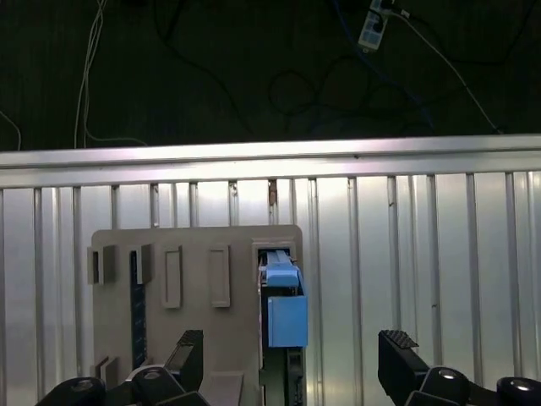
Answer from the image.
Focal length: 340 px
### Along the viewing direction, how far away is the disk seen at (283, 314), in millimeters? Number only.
175

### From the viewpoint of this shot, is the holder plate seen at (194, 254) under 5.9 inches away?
No.

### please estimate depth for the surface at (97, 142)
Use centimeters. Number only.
119.0

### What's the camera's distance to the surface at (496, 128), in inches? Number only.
46.1

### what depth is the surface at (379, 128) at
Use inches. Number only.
46.2

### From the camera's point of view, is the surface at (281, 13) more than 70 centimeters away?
Yes.

